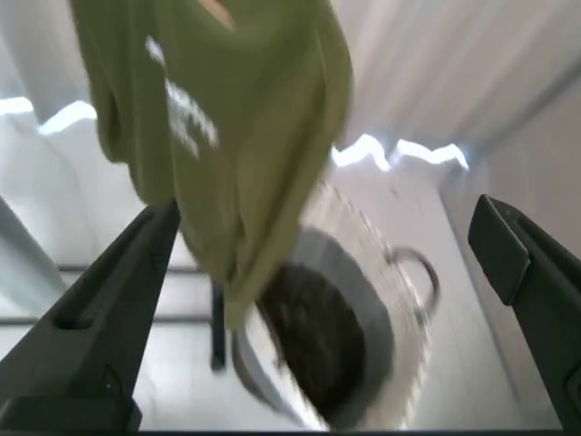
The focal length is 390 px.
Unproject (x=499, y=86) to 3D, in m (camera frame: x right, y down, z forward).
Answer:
(0.709, -0.446, 1.293)

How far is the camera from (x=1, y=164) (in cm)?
116.1

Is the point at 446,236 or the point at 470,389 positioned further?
the point at 446,236

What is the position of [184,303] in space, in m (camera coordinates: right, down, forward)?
(-0.299, 0.242, 1.107)

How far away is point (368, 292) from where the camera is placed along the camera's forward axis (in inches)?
37.97

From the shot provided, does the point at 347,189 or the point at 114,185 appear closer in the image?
the point at 114,185

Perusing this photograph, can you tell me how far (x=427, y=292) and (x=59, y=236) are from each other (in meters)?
1.17

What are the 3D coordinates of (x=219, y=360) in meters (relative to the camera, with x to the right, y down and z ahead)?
(-0.191, 0.386, 1.055)

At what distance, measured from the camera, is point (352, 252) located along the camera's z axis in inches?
37.75

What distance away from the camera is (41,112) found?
1229 millimetres

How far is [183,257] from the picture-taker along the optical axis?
116.2 centimetres

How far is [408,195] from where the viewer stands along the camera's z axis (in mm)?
1565

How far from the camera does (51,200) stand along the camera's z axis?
1145 millimetres

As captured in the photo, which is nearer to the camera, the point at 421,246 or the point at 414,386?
the point at 414,386

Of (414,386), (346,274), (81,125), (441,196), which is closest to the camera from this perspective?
(414,386)

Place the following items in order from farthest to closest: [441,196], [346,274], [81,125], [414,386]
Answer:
[441,196]
[81,125]
[346,274]
[414,386]

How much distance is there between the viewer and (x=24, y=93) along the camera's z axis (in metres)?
1.18

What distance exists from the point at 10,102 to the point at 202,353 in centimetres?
100.1

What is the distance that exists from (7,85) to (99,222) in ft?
1.73

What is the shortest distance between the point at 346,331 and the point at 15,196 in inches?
40.28

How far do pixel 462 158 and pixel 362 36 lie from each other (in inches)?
29.02

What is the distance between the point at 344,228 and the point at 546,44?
2.856 feet

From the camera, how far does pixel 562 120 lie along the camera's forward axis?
3.813ft
